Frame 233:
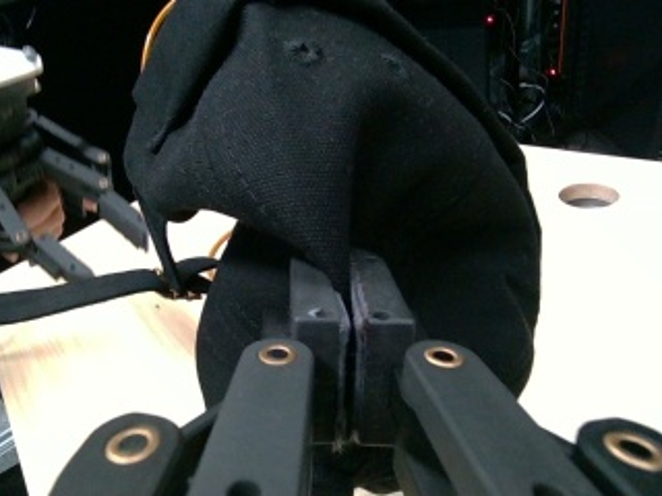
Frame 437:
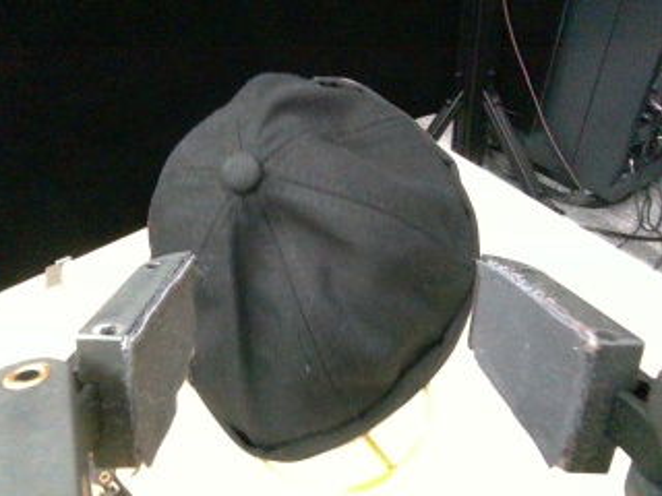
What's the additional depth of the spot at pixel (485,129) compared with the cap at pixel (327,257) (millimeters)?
1348 mm
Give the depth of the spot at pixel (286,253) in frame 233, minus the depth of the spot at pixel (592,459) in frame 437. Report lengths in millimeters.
31 mm
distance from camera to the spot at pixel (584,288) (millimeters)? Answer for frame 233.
348 mm
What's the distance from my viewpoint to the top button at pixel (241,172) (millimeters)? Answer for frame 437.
172 mm
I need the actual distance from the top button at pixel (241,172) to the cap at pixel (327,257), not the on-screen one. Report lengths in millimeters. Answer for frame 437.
47 mm
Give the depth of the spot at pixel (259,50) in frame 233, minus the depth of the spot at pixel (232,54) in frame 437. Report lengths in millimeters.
-1020 mm
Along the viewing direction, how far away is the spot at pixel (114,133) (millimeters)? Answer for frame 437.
1071 mm
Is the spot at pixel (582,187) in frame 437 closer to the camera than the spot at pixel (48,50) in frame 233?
no
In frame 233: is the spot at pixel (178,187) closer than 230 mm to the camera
yes
